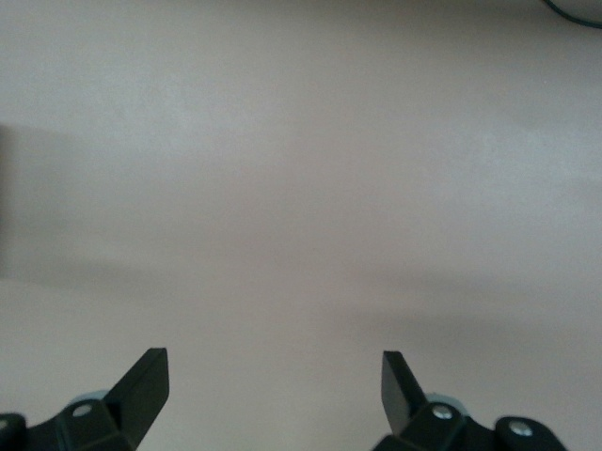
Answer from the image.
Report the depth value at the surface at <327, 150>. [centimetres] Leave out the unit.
55.6
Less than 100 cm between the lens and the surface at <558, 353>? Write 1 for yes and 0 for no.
1
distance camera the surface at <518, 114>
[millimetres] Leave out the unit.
543
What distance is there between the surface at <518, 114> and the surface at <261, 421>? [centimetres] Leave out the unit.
63.6
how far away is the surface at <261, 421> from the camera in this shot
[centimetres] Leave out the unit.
60.6
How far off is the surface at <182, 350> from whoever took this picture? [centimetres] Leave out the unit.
59.6
